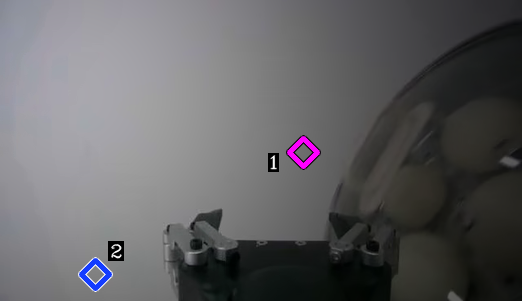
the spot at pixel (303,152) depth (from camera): 54 cm.
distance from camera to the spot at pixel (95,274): 51 cm.
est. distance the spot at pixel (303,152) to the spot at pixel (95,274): 47 cm.
